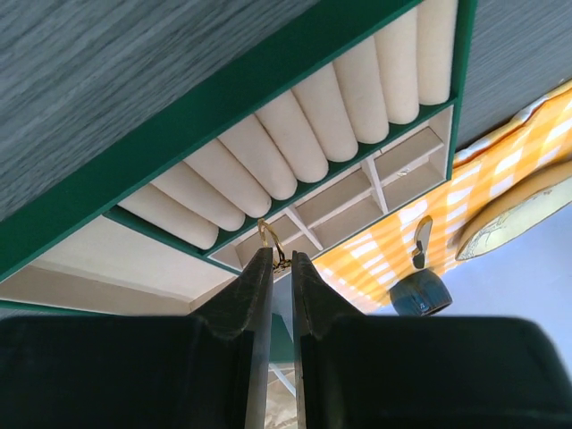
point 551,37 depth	19.2 centimetres
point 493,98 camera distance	22.1 centimetres
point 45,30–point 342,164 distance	12.1 centimetres
